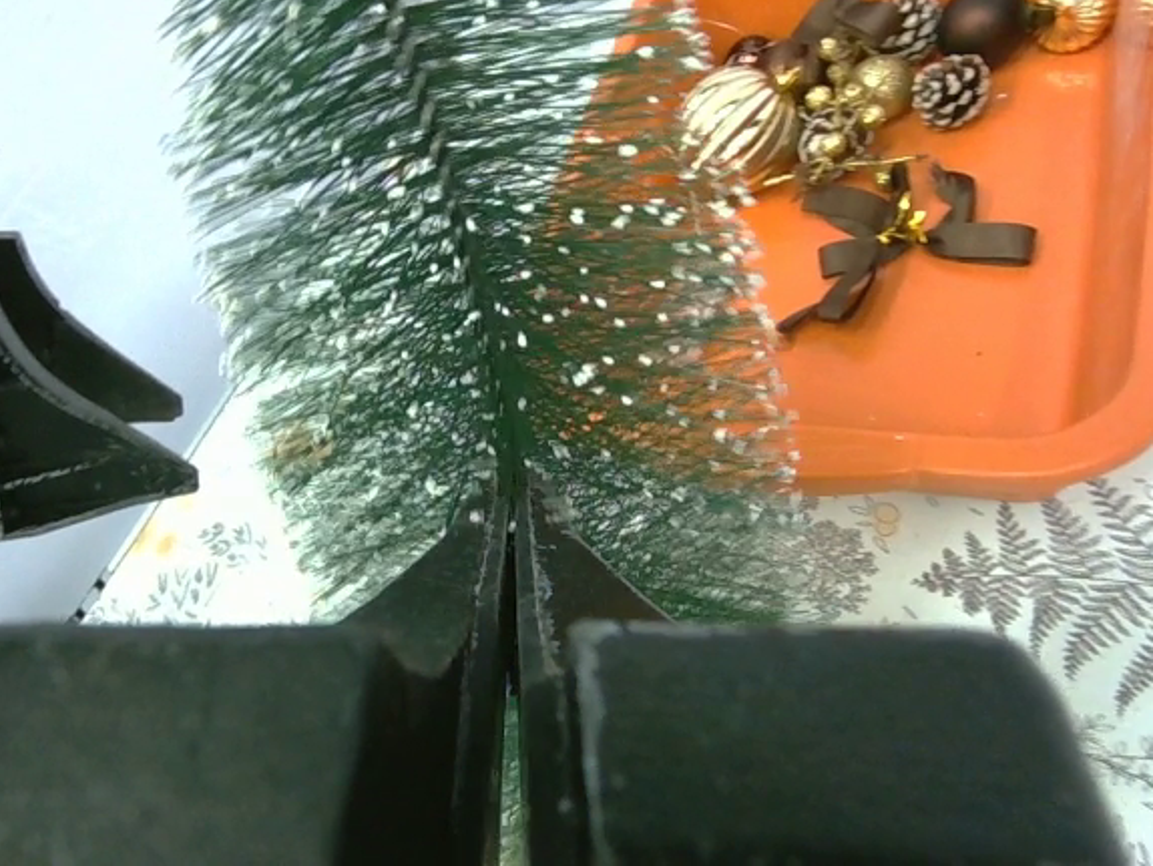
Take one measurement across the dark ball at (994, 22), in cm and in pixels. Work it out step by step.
True size ~ 4.7 cm
Endpoints: (944, 8), (1029, 33)
Size in pixels = sqrt((1029 - 944)**2 + (33 - 8)**2) = 89 px
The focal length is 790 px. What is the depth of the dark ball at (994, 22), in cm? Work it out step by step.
Distance from the camera = focal length * true size / size in pixels = 790 * 4.7 / 89 = 41.7 cm
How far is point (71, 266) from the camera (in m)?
0.676
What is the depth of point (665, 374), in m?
0.152
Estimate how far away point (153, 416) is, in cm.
42.8
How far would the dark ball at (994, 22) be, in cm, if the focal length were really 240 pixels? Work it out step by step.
Distance from the camera = focal length * true size / size in pixels = 240 * 4.7 / 89 = 12.7 cm
